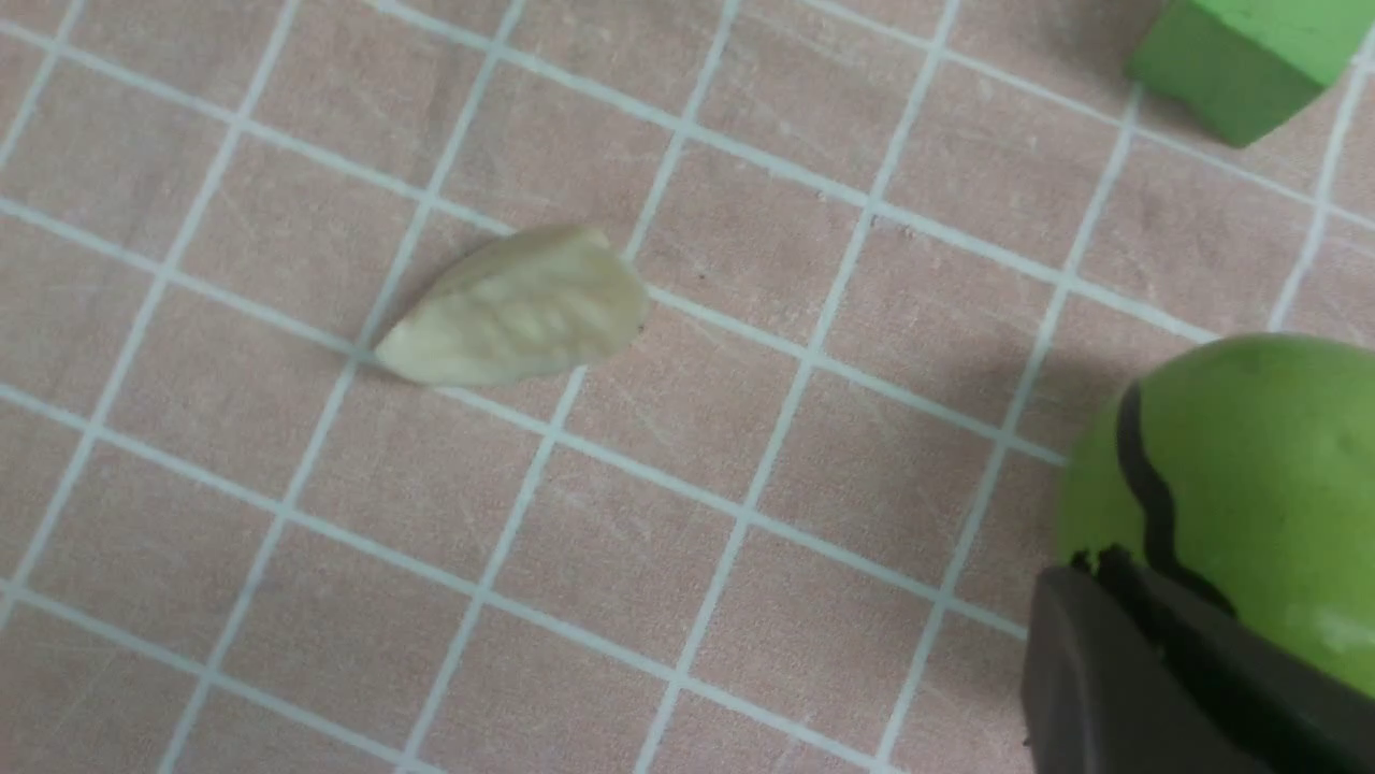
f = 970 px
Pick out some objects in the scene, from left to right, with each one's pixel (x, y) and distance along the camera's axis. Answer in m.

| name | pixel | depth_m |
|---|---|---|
| green ball | [1241, 470] | 0.155 |
| green block | [1244, 69] | 0.206 |

